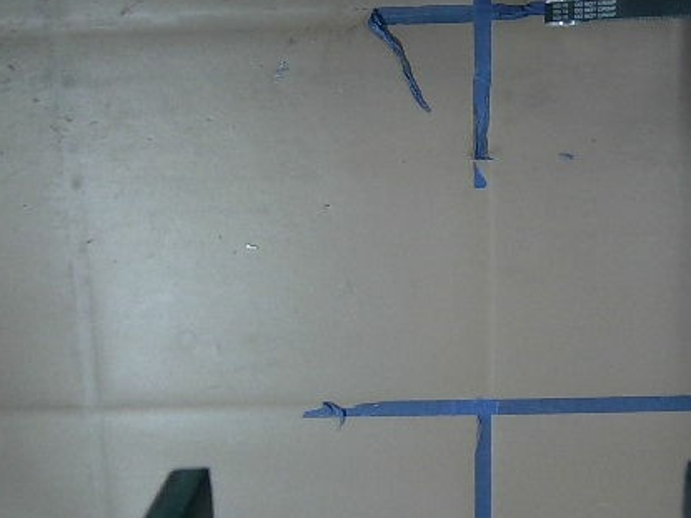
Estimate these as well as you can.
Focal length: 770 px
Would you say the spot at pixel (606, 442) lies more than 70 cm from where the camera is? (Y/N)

N

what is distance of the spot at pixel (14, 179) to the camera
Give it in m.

approximately 0.477 m

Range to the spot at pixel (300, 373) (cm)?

approximately 49.2 cm

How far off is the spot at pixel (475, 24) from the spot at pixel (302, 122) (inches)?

approximately 4.6 in

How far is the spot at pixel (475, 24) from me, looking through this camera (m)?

approximately 0.435 m

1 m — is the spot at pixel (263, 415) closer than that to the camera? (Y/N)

Y

